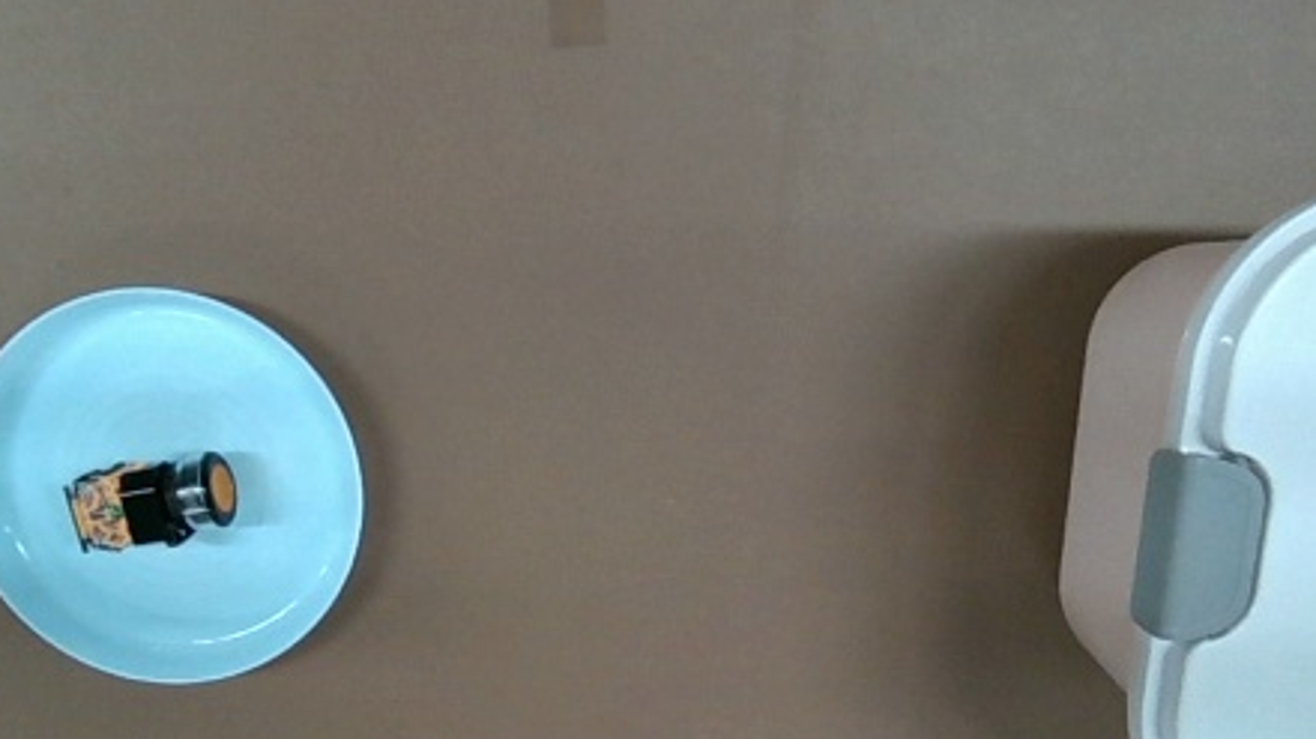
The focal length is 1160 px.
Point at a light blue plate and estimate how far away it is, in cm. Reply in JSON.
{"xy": [130, 375], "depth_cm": 53.0}
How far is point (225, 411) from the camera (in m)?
0.533
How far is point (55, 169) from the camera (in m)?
0.509
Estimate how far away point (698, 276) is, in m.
0.516
